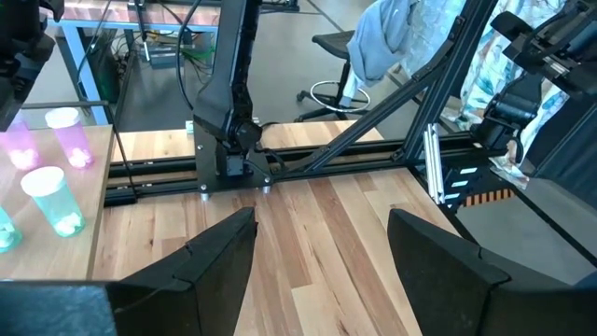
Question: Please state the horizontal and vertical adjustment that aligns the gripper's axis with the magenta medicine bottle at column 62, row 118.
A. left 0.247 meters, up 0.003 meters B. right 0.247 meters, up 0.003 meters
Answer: A.

